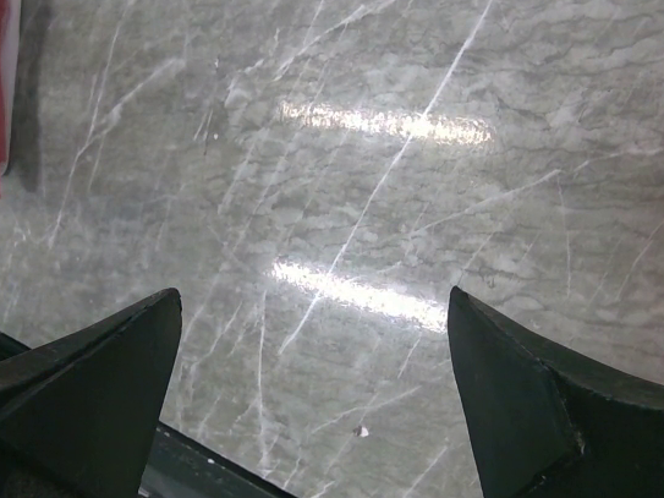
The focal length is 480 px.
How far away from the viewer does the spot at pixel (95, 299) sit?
45.9 centimeters
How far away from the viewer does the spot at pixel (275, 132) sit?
34.7 centimeters
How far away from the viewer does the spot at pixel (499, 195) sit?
27.7 centimeters
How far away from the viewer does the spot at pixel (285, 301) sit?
35.4 centimeters
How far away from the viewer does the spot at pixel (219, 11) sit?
36.3 centimeters
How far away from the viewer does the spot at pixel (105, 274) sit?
45.0 centimeters
